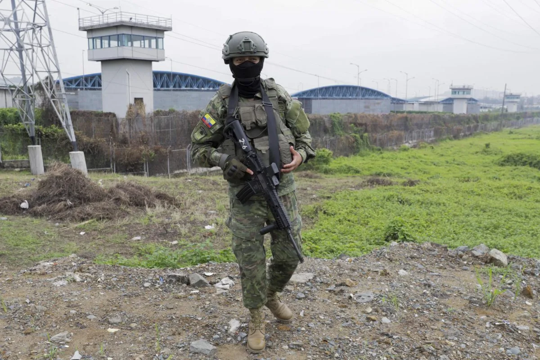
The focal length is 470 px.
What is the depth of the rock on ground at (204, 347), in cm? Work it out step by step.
Edge pixels: (189, 344), (216, 350)
Physical span ≈ 17.3 cm
Span in the image = sqrt((216 - 189)^2 + (350 - 344)^2) = 28 px
Depth = focal length * physical span / span in the image = 470 * 17.3 / 28 = 290.4 cm
